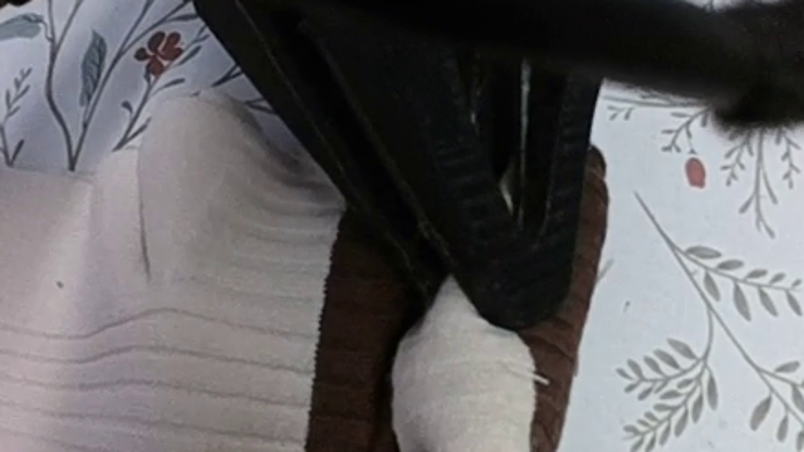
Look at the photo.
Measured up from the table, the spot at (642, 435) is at 0.0 cm.
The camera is 12.3 cm above the table.
